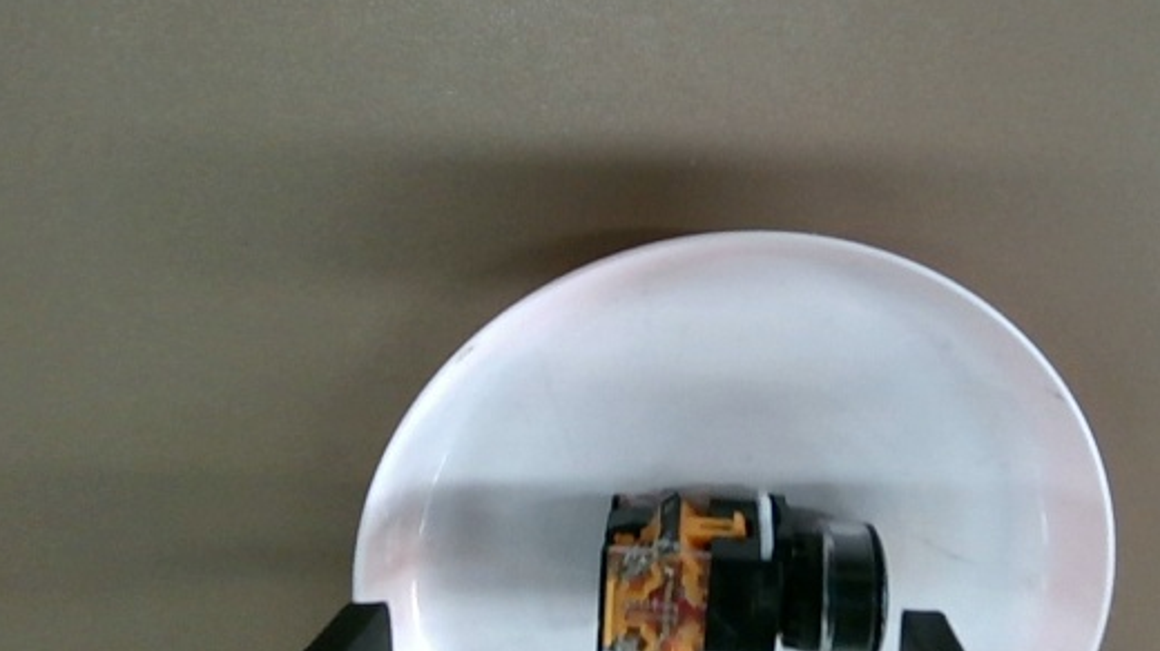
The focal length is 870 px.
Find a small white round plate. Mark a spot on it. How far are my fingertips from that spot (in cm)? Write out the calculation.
Where the fingertips would meet: pixel (653, 629), depth ≈ 16.4 cm
Small white round plate: pixel (810, 368), depth ≈ 21.1 cm
Ahead = object depth − fingertip depth = 21.1 − 16.4 = 4.7 cm
Right of the fingertips ≈ 3.5 cm
Down from the fingertips ≈ -4.7 cm
Straight-line distance = √(ahead² + right² + down²) = √(4.7² + 3.5² + (-4.7)²) = 7.5 cm
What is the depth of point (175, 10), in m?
0.182
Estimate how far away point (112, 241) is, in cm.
19.3
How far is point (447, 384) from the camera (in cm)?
19.1
